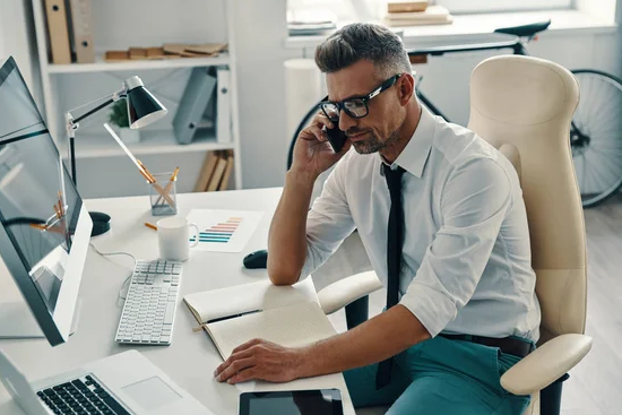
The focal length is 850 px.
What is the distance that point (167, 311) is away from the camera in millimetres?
1758

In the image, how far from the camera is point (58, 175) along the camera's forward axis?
1.84 meters

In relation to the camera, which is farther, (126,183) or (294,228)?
(126,183)

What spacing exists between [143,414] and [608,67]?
3443mm

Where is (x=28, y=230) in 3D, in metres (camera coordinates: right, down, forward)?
(-0.49, 0.04, 1.48)

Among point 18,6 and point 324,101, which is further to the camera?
point 18,6

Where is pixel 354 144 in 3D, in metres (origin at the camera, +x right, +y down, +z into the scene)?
(0.09, -0.13, 1.80)

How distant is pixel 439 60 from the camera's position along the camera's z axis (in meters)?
4.02

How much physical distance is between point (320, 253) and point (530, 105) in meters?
0.59

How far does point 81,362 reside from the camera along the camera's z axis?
1.59 m

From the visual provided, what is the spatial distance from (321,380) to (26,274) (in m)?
0.54

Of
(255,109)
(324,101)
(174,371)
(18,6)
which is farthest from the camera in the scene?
(255,109)

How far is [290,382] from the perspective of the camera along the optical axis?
151 centimetres

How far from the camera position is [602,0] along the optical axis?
4.18 metres

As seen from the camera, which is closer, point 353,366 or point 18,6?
point 353,366

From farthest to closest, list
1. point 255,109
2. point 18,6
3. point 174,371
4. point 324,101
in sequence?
point 255,109
point 18,6
point 324,101
point 174,371

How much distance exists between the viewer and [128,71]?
12.3 ft

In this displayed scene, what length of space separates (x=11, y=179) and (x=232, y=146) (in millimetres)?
2203

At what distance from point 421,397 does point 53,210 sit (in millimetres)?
828

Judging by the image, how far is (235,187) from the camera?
3841mm

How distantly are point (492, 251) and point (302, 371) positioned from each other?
525 mm

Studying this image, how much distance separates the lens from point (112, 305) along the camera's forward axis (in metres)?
1.80

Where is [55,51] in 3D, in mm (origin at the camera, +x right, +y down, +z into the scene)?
(-1042, -638, 3486)
